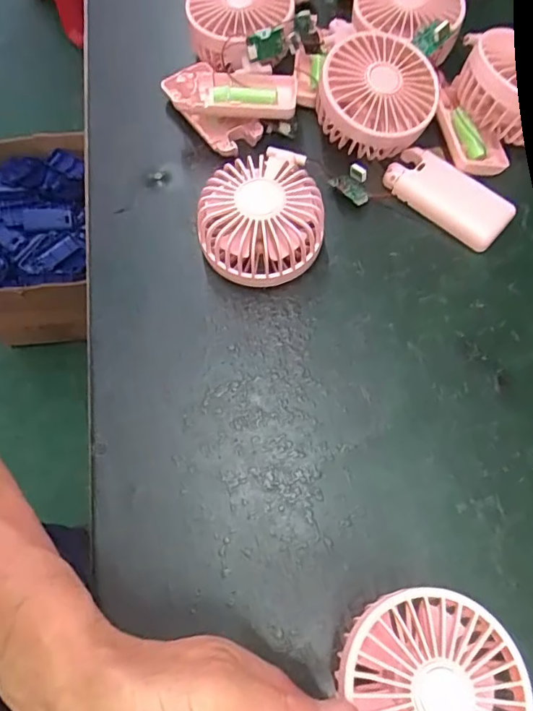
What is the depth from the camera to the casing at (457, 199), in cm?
38.5
